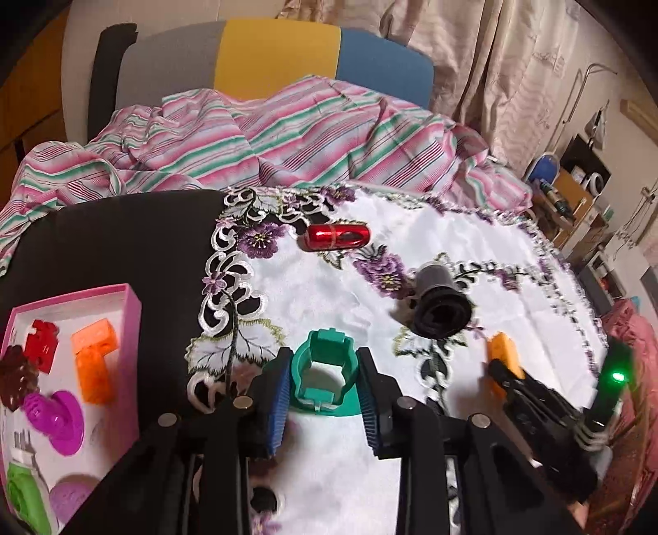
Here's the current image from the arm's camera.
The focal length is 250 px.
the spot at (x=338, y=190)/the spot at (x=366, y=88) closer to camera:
the spot at (x=338, y=190)
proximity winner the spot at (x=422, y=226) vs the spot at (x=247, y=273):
the spot at (x=247, y=273)
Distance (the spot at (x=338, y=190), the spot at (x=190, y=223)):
8.4 in
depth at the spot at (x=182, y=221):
10.4 in
